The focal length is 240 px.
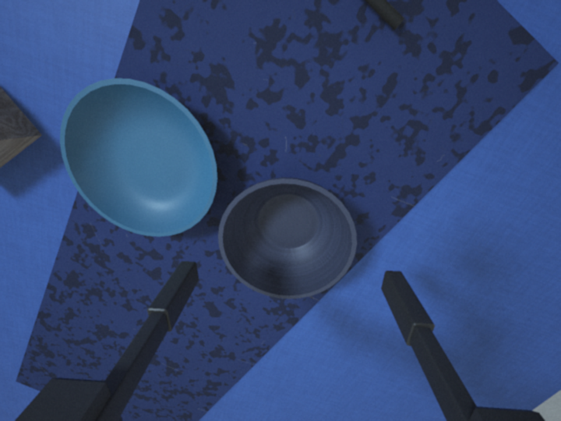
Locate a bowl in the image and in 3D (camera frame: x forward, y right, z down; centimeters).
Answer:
(287, 238), at (19.9, 0.6, 2.3)

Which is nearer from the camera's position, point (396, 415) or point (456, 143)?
point (456, 143)

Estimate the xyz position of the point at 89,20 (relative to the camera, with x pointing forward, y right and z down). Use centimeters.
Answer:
(15.3, -12.0, -11.9)

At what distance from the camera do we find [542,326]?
8.84 inches

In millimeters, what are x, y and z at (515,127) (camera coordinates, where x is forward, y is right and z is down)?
(161, 155, -55)

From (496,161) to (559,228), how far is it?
0.080 m

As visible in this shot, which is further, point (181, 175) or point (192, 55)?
point (181, 175)

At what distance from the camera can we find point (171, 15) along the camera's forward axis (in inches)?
5.80

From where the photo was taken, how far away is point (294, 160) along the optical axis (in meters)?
0.177

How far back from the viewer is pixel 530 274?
20.4 centimetres

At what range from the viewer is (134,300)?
9.59 inches

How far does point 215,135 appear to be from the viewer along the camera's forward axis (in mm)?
174

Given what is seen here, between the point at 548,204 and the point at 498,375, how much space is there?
7.61 inches

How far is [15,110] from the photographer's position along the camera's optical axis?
174mm

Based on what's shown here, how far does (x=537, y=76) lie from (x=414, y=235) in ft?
0.401

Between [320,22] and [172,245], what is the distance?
19.7cm

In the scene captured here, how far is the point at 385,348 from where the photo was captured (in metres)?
0.250

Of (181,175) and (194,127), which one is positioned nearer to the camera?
(194,127)
